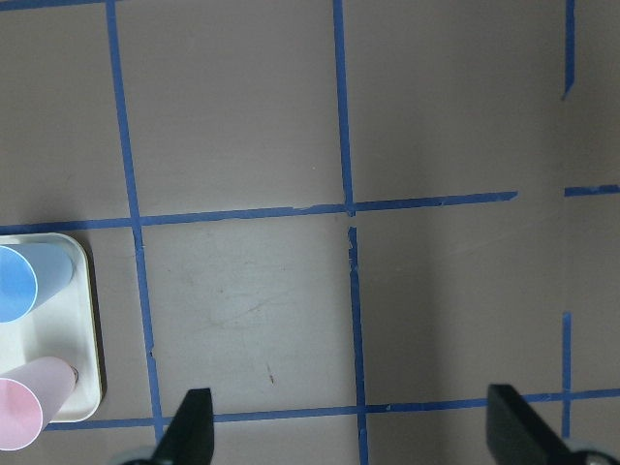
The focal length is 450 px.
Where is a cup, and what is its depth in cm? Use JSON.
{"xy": [35, 389], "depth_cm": 44.6}
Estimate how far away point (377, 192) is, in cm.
49.8
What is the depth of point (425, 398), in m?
0.527
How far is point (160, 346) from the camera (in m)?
0.522
